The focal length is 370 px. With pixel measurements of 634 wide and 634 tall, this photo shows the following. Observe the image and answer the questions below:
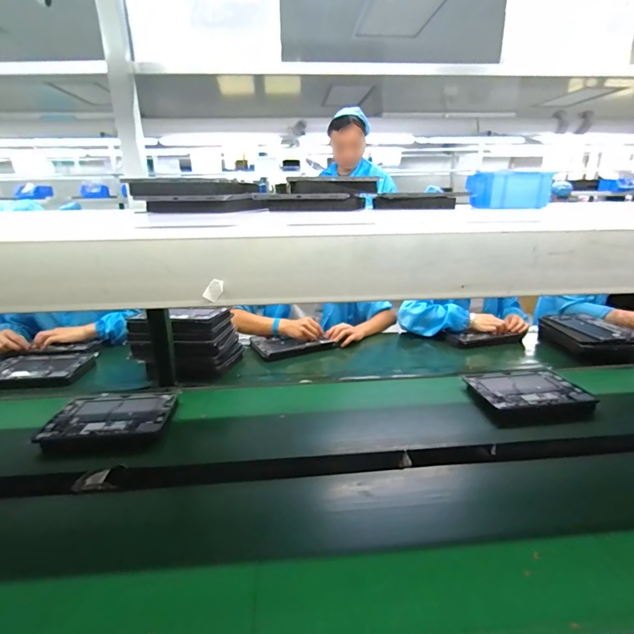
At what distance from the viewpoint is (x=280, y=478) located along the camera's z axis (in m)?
0.712

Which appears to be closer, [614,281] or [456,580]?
[614,281]

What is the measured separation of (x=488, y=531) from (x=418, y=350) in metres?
0.772

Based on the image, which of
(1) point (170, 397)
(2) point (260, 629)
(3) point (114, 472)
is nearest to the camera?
(2) point (260, 629)

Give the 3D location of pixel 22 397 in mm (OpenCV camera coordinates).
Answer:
(-773, 213, 978)

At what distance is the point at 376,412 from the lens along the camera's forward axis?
0.909 m

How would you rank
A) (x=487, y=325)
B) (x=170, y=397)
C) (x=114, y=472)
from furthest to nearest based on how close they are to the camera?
1. (x=487, y=325)
2. (x=170, y=397)
3. (x=114, y=472)

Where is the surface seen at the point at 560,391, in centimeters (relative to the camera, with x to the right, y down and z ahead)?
(59.4, 18.2, 90.8)

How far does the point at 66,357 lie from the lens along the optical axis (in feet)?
3.769

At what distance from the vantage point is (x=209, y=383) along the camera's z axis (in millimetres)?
1039

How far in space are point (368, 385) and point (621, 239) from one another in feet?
2.595

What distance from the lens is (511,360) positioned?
1235 millimetres

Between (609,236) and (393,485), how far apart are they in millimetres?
544

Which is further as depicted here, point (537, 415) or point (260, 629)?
point (537, 415)

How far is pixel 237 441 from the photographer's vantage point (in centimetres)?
81.4

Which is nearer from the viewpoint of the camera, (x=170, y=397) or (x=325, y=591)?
(x=325, y=591)

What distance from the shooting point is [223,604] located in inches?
18.57

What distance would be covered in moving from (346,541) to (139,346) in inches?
28.01

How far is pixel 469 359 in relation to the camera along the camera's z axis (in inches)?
48.78

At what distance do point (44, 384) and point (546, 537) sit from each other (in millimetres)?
1200

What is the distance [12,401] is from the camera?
0.967 m

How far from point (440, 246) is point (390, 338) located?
3.814 feet

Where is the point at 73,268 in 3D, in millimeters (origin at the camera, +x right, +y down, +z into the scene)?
(-164, -32, 251)
